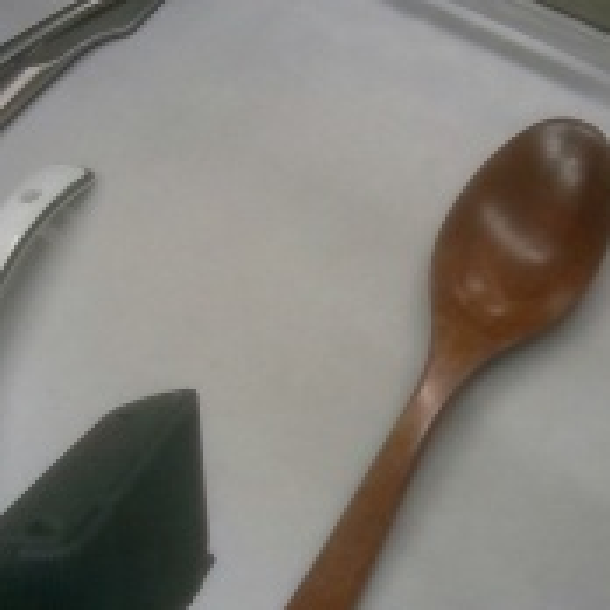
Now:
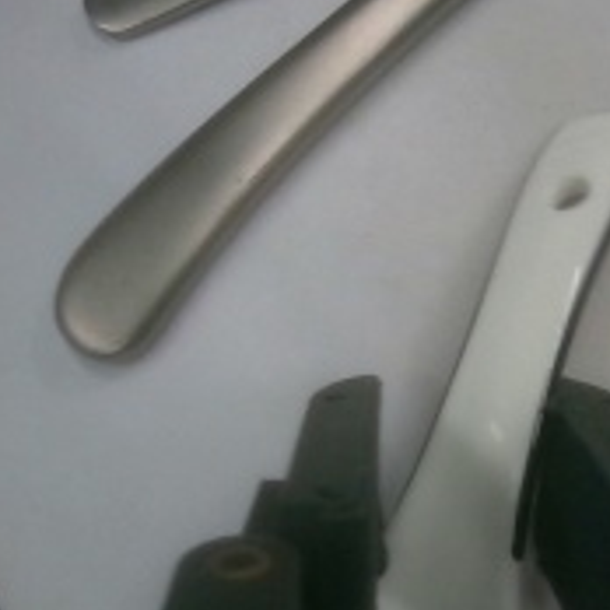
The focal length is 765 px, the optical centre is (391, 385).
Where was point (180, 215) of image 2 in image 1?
out of view
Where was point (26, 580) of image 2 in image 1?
out of view
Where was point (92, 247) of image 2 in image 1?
out of view
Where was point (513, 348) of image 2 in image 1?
out of view
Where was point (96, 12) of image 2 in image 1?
out of view
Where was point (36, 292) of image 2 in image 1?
out of view
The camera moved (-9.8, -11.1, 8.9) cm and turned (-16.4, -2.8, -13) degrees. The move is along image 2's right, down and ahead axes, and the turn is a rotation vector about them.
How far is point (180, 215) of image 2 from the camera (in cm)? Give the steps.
In image 1: out of view, so can't triangulate
Estimated depth ≈ 12.0 cm
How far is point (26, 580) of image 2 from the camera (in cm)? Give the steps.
In image 1: out of view, so can't triangulate
Estimated depth ≈ 11.6 cm
